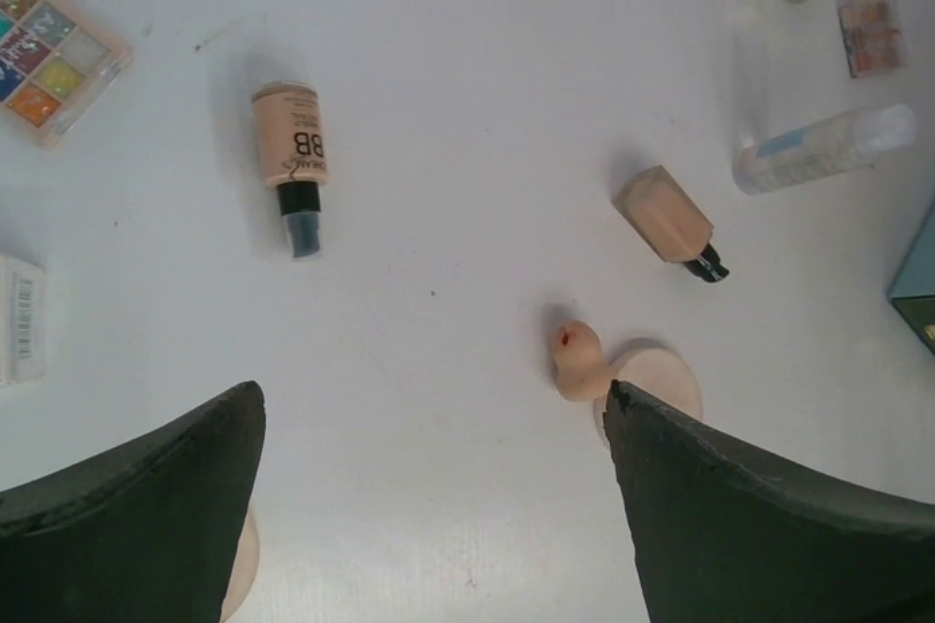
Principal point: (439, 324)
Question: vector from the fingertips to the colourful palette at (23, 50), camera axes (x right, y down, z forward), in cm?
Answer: (-21.1, -15.8, 14.2)

